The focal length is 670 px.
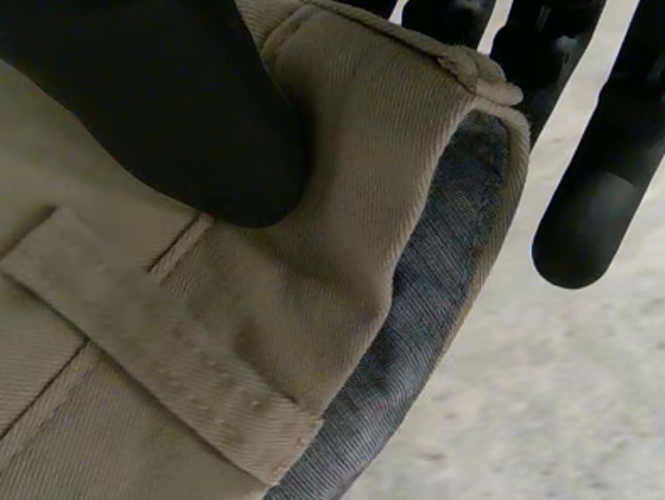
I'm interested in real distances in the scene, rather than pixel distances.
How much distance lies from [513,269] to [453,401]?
0.161m

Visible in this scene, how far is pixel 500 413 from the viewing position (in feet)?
2.154

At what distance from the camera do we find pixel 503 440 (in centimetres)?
64.5

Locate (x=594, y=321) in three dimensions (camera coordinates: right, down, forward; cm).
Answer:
(27.7, 7.6, 68.6)

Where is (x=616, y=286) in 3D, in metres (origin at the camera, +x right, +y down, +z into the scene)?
(0.307, 0.039, 0.699)

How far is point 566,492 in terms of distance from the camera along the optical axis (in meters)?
0.620

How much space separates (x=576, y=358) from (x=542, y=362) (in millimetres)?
35

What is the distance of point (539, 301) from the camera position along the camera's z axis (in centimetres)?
70.1

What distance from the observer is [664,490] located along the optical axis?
0.612 m

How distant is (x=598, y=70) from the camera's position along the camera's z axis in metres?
0.810

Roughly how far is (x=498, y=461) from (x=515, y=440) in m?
0.028

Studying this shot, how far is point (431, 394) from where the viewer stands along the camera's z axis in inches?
26.40

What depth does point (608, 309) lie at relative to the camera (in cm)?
68.9

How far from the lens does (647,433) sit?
635mm

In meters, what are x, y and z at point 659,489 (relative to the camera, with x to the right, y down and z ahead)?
(0.314, 0.230, 0.613)
